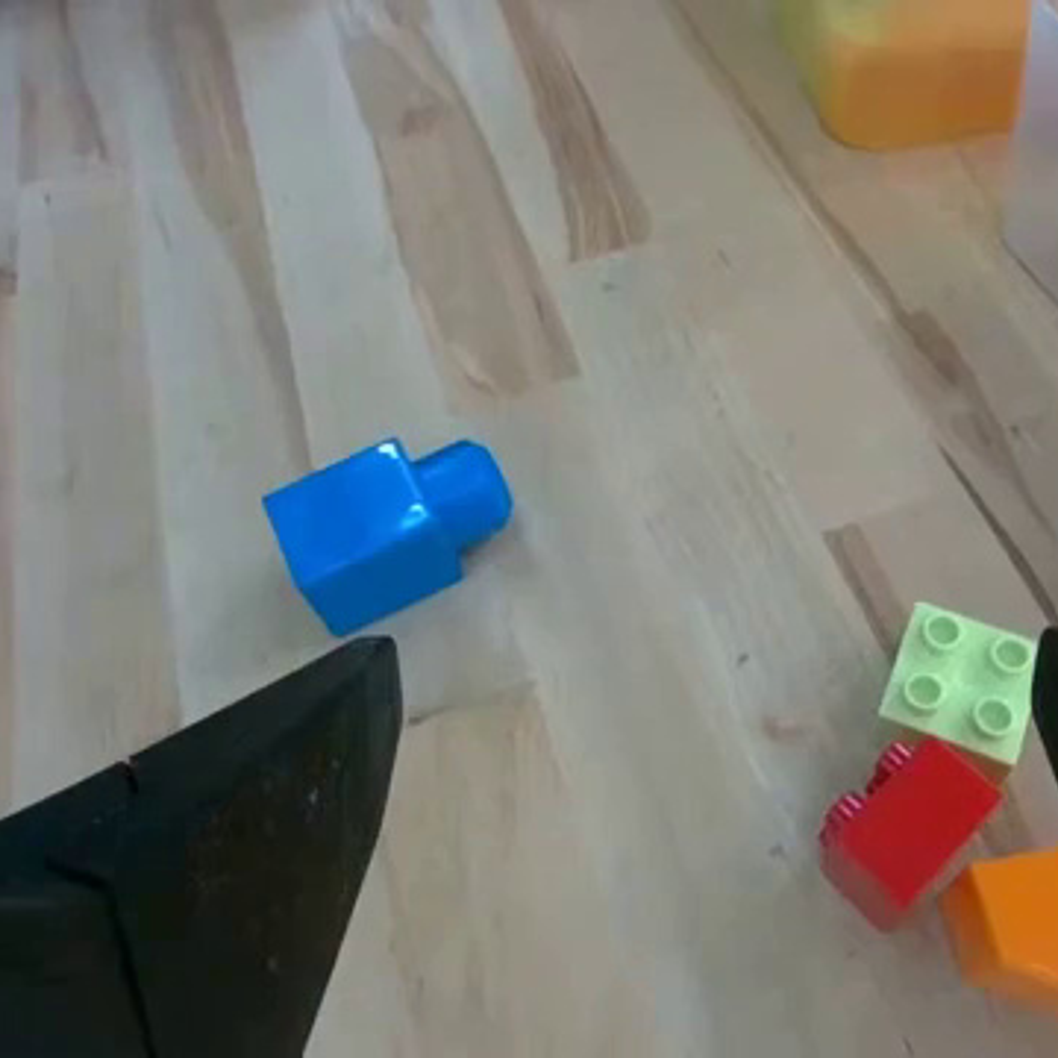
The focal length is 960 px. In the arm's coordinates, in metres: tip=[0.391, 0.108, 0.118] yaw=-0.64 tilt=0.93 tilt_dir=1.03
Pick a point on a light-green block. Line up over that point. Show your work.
Light-green block: at (959, 695)
Spot straight below the gripper: (775, 905)
Error right in the picture ≈ 0.045 m
Error up in the picture ≈ 0.041 m
Picture right, in the arm's axes = (cos(yaw), sin(yaw)) = (cos(-0.64), sin(-0.64)) = (0.802, -0.597)
Picture up, in the arm's axes = (-sin(yaw), cos(yaw)) = (0.597, 0.802)
Move = error right * picture right + error up * picture up = 0.045 * (0.802, -0.597) + 0.041 * (0.597, 0.802) = (0.061, 0.006) m
New position = tip + move = (0.391, 0.108) + (0.061, 0.006) = (0.452, 0.114) m
Length of the move = sqrt(0.061^2 + 0.006^2) = 0.061 m
Lined up already (within 0.02 m)? 0.061 >= 0.02, so no
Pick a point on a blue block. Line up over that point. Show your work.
Blue block: at (377, 518)
Spot straight below the gripper: (775, 905)
Error right in the picture ≈ -0.093 m
Error up in the picture ≈ 0.087 m
Picture right, in the arm's axes = (cos(yaw), sin(yaw)) = (cos(-0.64), sin(-0.64)) = (0.802, -0.597)
Picture up, in the arm's axes = (-sin(yaw), cos(yaw)) = (0.597, 0.802)
Move = error right * picture right + error up * picture up = -0.093 * (0.802, -0.597) + 0.087 * (0.597, 0.802) = (-0.023, 0.125) m
New position = tip + move = (0.391, 0.108) + (-0.023, 0.125) = (0.368, 0.233) m
Length of the move = sqrt((-0.023)^2 + 0.125^2) = 0.127 m
Lined up already (within 0.02 m)? 0.127 >= 0.02, so no
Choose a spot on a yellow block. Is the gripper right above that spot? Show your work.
Yellow block: at (906, 60)
Spot straight below the gripper: (775, 905)
Error right in the picture ≈ 0.062 m
Error up in the picture ≈ 0.262 m
Picture right, in the arm's axes = (cos(yaw), sin(yaw)) = (cos(-0.64), sin(-0.64)) = (0.802, -0.597)
Picture up, in the arm's axes = (-sin(yaw), cos(yaw)) = (0.597, 0.802)
Move = error right * picture right + error up * picture up = 0.062 * (0.802, -0.597) + 0.262 * (0.597, 0.802) = (0.206, 0.173) m
New position = tip + move = (0.391, 0.108) + (0.206, 0.173) = (0.597, 0.281) m
Length of the move = sqrt(0.206^2 + 0.173^2) = 0.269 m
Lined up (within 0.02 m)? 0.269 >= 0.02, so no
